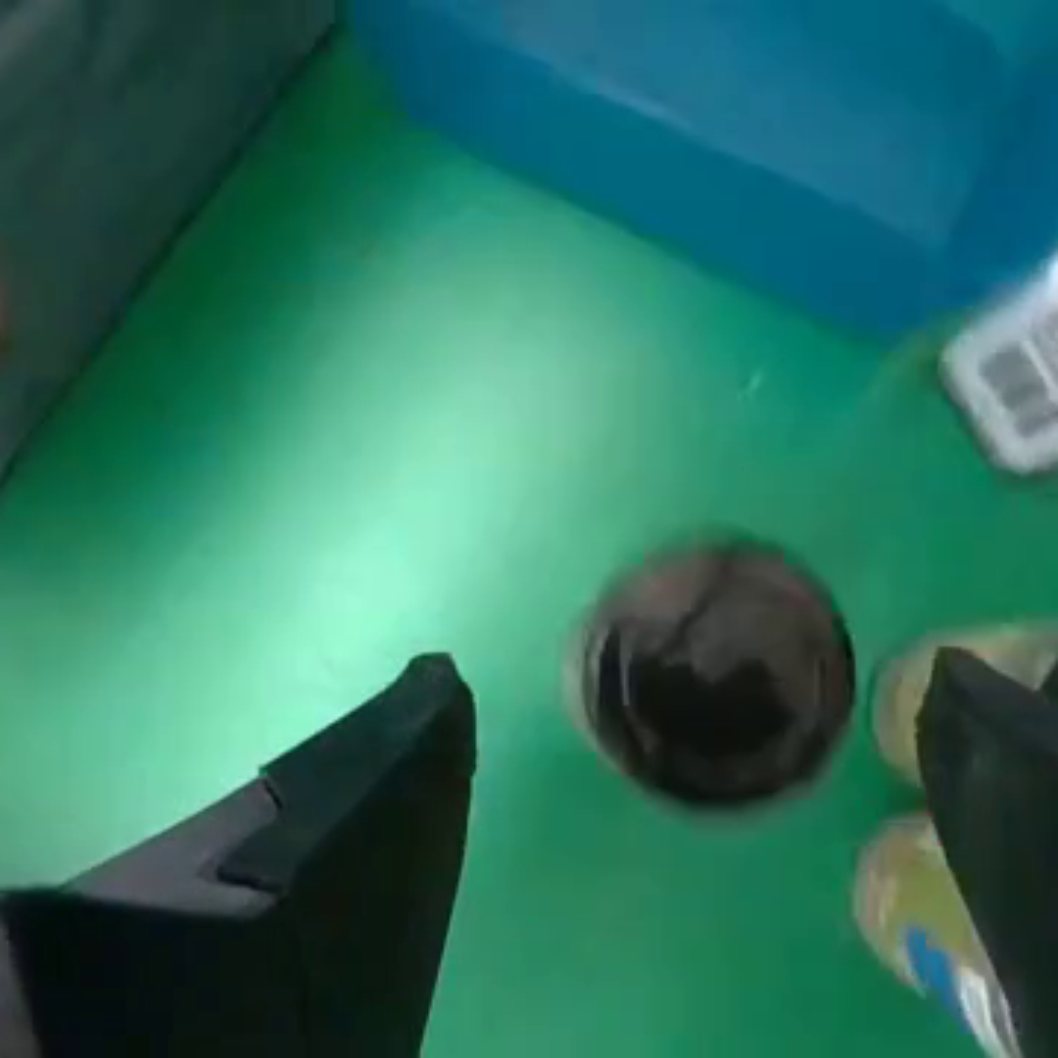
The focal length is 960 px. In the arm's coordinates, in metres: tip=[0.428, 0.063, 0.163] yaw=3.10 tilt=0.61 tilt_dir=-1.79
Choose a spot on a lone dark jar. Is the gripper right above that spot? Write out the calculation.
Lone dark jar: at (718, 674)
Spot straight below the gripper: (644, 722)
Offset right in the image ≈ 0.011 m
Offset up in the image ≈ 0.007 m
Image right, in the arm's axes = (cos(yaw), sin(yaw)) = (cos(3.10), sin(3.10)) = (-0.999, 0.042)
Image up, in the arm's axes = (-sin(yaw), cos(yaw)) = (-0.042, -0.999)
Move = offset right × image right + offset up × image up = 0.011 × (-0.999, 0.042) + 0.007 × (-0.042, -0.999) = (-0.011, -0.007) m
Target = tip + move = (0.428, 0.063) + (-0.011, -0.007) = (0.417, 0.056) m
Distance to move = √((-0.011)² + (-0.007)²) = 0.013 m
Lined up (within 0.02 m)? 0.013 < 0.02, so yes
